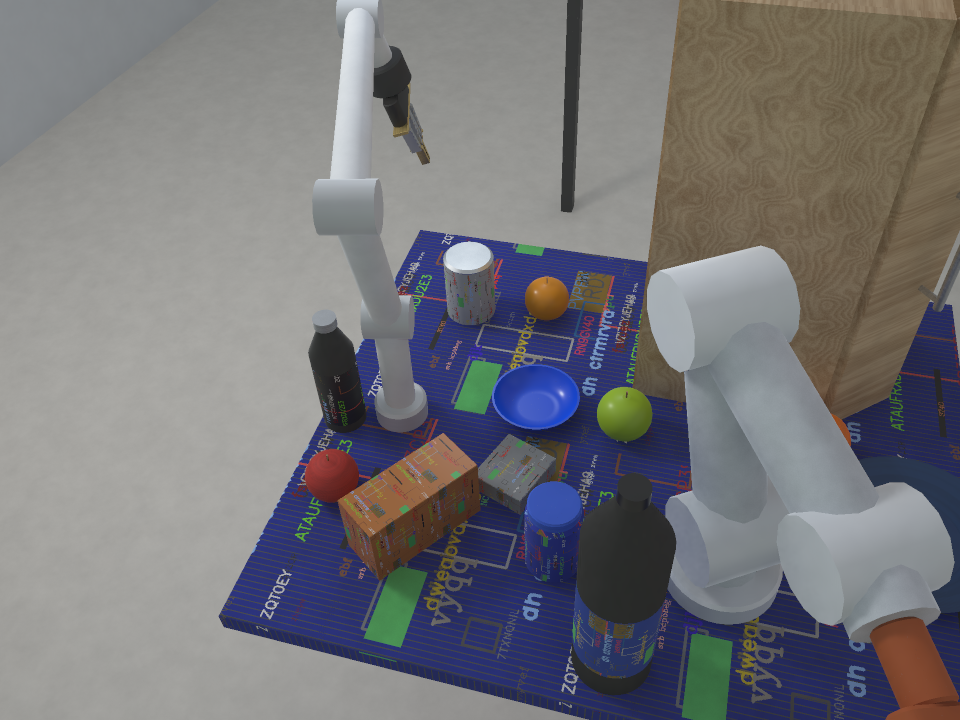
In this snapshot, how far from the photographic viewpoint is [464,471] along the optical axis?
3.484 feet

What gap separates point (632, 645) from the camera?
0.883 m

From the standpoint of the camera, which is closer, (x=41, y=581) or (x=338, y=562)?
(x=338, y=562)

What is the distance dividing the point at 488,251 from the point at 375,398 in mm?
279

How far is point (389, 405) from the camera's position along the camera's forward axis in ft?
3.989

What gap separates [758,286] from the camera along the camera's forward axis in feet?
2.767

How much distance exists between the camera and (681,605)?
1026 mm

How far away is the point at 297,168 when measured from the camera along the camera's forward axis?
3.185m

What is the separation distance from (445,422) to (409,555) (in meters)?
0.220

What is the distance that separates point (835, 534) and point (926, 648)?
113 millimetres

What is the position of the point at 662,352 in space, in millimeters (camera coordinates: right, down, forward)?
(185, -8, 913)

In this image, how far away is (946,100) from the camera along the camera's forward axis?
86.3cm

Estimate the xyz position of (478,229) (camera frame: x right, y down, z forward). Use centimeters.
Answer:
(-0.5, -42.0, 289.7)

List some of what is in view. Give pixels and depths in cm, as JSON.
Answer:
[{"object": "bowl", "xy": [535, 397], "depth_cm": 126.0}]

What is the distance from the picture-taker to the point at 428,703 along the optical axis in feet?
5.933

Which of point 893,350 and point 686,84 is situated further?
point 893,350

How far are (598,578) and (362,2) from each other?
0.878 meters

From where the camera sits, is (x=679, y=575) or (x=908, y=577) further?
(x=679, y=575)
